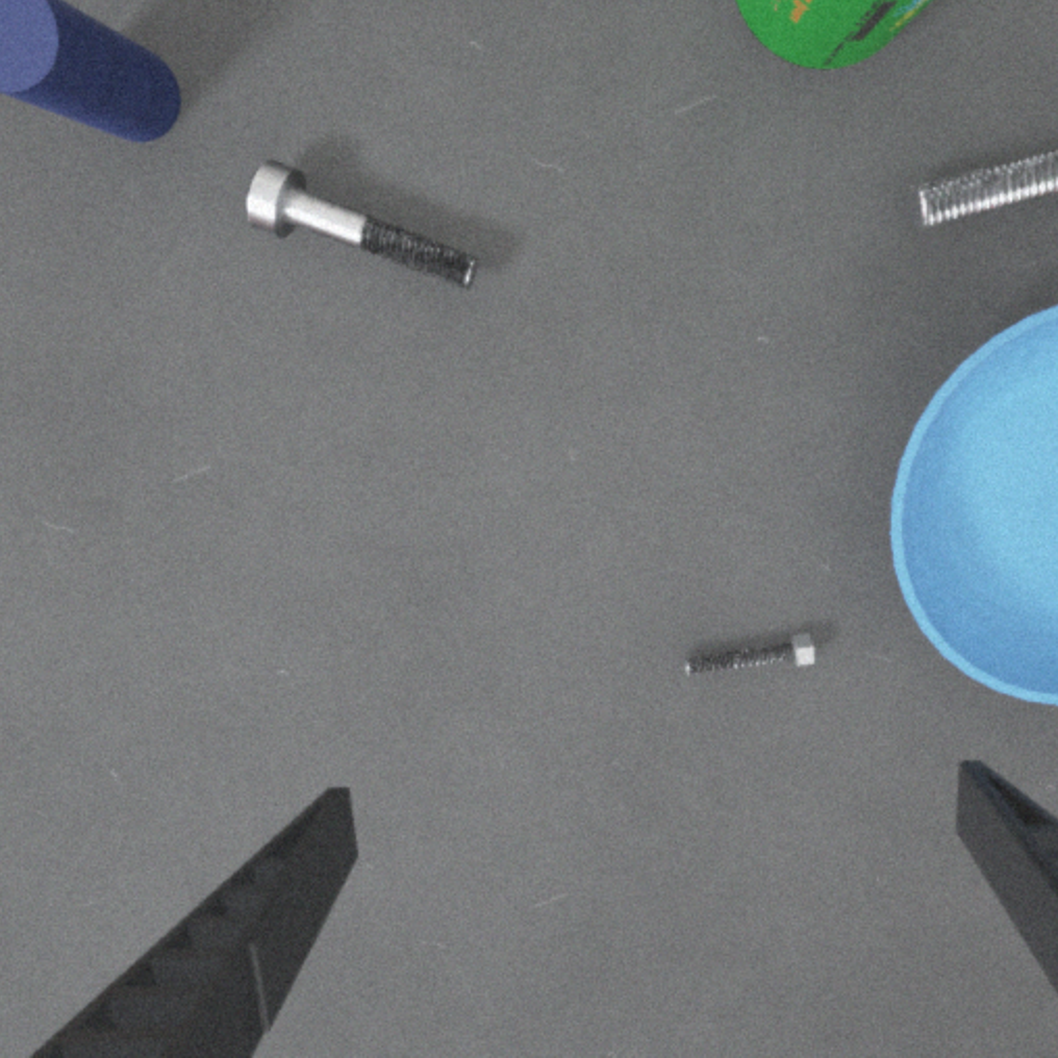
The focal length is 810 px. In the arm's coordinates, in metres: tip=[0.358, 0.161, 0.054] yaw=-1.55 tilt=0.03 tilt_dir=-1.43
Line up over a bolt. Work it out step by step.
Bolt: at (757, 657)
Where the gripper would land: (634, 581)
Error right in the image ≈ 0.038 m
Error up in the image ≈ -0.025 m
Image right, in the arm's axes = (cos(yaw), sin(yaw)) = (cos(-1.55), sin(-1.55)) = (0.021, -1.000)
Image up, in the arm's axes = (-sin(yaw), cos(yaw)) = (1.000, 0.021)
Move = error right × image right + error up × image up = 0.038 × (0.021, -1.000) + (-0.025) × (1.000, 0.021) = (-0.024, -0.039) m
New position = tip + move = (0.358, 0.161) + (-0.024, -0.039) = (0.334, 0.122) m
Length of the move = √((-0.024)² + (-0.039)²) = 0.046 m
Already lined up (within 0.02 m)? 0.046 ≥ 0.02, so no
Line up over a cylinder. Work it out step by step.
Cylinder: at (55, 55)
Where the gripper would land: (634, 581)
Error right in the image ≈ -0.119 m
Error up in the image ≈ 0.142 m
Image right, in the arm's axes = (cos(yaw), sin(yaw)) = (cos(-1.55), sin(-1.55)) = (0.021, -1.000)
Image up, in the arm's axes = (-sin(yaw), cos(yaw)) = (1.000, 0.021)
Move = error right × image right + error up × image up = -0.119 × (0.021, -1.000) + 0.142 × (1.000, 0.021) = (0.140, 0.122) m
New position = tip + move = (0.358, 0.161) + (0.140, 0.122) = (0.498, 0.283) m
Length of the move = √(0.140² + 0.122²) = 0.186 m
Already lined up (within 0.02 m)? 0.186 ≥ 0.02, so no
